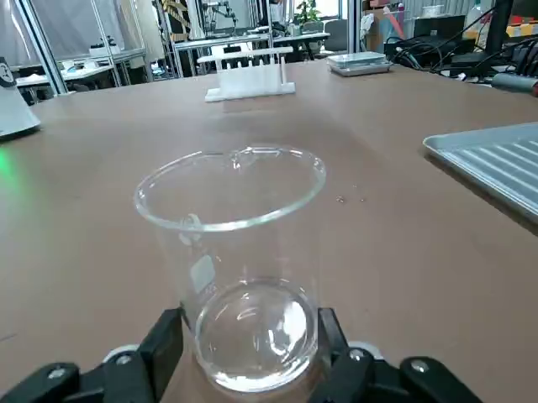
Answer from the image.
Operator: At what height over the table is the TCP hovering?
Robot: The tips are 3.1 cm up.
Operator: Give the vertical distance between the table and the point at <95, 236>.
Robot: Its height is 0.0 cm.
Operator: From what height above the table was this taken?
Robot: The camera is at 15.3 cm.
